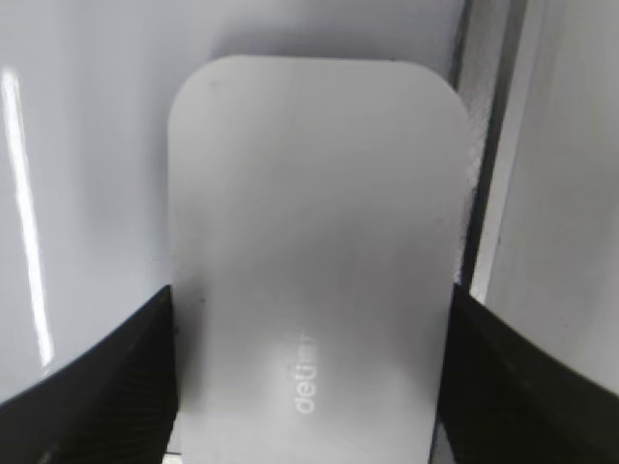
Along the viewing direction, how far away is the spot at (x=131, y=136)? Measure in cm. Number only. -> 12.8
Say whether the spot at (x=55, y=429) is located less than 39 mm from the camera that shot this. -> no
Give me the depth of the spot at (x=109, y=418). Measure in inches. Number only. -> 2.9
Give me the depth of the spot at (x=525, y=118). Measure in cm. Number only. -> 12.6
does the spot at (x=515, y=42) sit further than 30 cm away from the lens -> no
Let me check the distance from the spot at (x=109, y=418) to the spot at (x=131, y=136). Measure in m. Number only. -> 0.077
